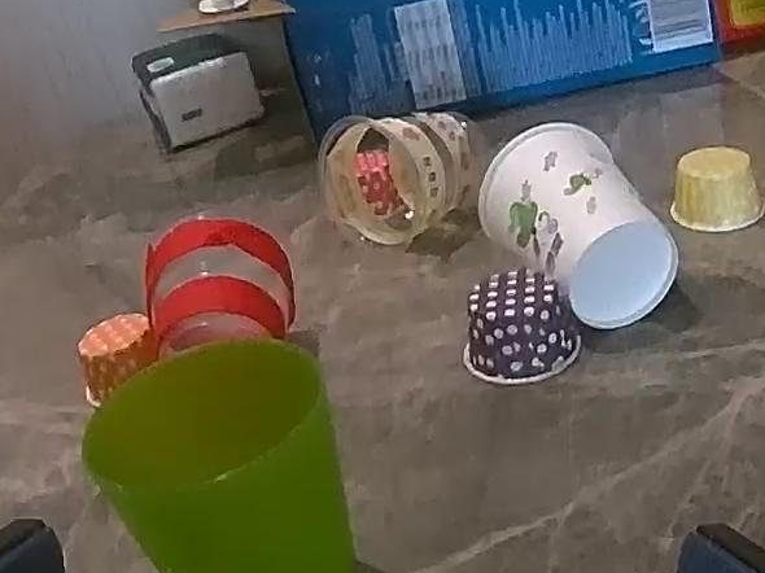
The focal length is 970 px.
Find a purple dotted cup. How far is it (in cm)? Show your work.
Pixel: (517, 326)
Endpoints: (522, 268), (522, 385)
Span in the image = 385 − 268 = 117 px
Physical span ≈ 4.9 cm
Depth = focal length × physical span ÷ span in the image = 970 × 4.9 ÷ 117 = 40.6 cm
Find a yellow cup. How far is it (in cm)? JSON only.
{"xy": [717, 189], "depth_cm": 45.5}
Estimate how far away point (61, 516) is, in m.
0.384
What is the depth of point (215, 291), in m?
0.406
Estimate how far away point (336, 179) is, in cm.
54.3
